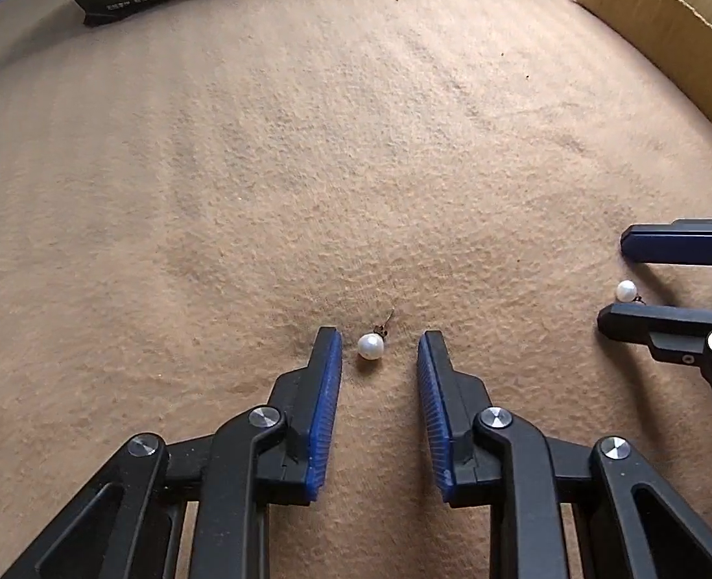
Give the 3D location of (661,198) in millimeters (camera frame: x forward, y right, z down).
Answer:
(154, 154, -41)

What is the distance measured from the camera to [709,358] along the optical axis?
8.7 cm

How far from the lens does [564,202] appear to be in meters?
0.149

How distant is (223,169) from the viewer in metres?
0.148

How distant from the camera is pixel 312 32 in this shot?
0.599ft

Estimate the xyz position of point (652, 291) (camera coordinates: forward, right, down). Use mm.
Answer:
(136, 125, 5)

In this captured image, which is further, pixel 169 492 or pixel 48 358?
pixel 48 358

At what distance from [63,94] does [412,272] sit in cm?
21.5

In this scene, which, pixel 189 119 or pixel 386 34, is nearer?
pixel 189 119

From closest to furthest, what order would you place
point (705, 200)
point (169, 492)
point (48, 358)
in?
point (169, 492), point (48, 358), point (705, 200)

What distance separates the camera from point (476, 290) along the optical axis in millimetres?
134

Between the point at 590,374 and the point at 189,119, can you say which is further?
the point at 189,119

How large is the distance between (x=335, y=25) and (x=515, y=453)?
217 millimetres

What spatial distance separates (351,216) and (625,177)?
0.136 metres

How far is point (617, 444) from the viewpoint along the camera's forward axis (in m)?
0.065

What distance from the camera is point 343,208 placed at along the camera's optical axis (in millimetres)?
144

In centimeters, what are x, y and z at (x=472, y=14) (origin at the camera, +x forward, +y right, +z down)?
(19.9, 7.2, -17.0)

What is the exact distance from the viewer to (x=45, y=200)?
0.455 feet

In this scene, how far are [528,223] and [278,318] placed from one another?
0.100 m

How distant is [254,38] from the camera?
0.589 feet

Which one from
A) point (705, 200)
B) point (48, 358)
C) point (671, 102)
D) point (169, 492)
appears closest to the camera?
point (169, 492)

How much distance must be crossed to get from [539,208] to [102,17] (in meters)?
0.303

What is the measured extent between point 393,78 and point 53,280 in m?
0.177
